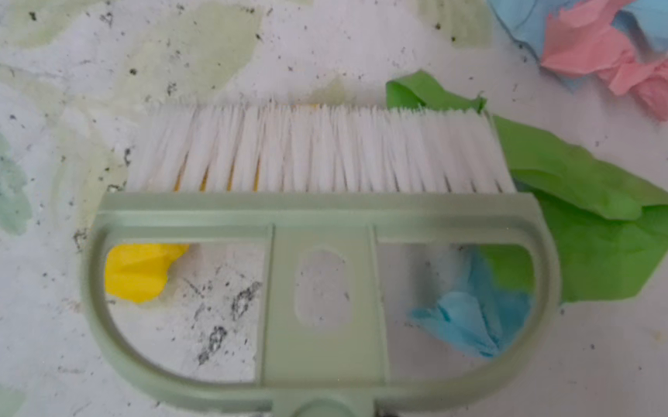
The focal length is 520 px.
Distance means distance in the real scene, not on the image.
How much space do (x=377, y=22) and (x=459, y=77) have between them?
1.48 inches

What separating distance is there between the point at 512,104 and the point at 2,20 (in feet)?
0.572

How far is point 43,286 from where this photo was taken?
0.158 m

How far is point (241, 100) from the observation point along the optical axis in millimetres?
167

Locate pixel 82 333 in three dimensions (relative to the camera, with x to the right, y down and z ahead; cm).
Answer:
(-7.8, 3.5, 16.4)

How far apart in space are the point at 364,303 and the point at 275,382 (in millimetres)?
23

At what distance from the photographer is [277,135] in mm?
144

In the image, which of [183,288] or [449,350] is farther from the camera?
[449,350]

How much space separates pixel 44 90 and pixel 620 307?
0.235 m

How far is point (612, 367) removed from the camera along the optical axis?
0.774 ft

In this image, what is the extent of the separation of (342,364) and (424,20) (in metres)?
0.126

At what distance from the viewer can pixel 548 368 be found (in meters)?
0.224

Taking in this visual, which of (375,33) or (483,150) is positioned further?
(375,33)

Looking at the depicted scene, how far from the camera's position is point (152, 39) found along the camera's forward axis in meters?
0.155

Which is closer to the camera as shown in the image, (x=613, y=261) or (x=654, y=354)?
(x=613, y=261)

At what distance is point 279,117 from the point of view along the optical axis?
5.85 inches

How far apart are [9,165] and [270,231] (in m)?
0.086

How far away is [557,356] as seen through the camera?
0.225 m

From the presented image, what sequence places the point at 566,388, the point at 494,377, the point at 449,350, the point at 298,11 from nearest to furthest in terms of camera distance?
the point at 494,377, the point at 298,11, the point at 449,350, the point at 566,388

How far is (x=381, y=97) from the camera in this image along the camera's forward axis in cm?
18.3

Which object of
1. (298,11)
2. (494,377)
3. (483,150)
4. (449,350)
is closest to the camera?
(494,377)

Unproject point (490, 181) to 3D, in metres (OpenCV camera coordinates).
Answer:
(0.040, -0.007, 0.137)

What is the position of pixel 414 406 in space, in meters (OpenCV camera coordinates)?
(0.014, 0.033, 0.098)
